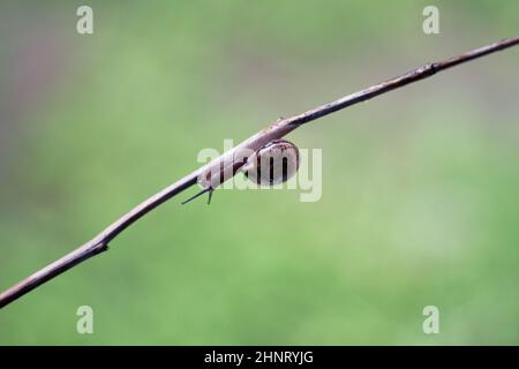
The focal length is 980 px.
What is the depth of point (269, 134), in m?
0.232
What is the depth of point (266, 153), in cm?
24.8
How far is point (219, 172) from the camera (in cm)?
24.7
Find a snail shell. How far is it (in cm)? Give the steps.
Location: (272, 163)
Opposite edges: (246, 175), (298, 150)
Size in pixels = √((298 − 246)² + (175 − 150)²) = 58 px
Real size ≈ 1.5 cm
Depth = focal length × real size ÷ size in pixels = 980 × 1.5 ÷ 58 = 25.3 cm
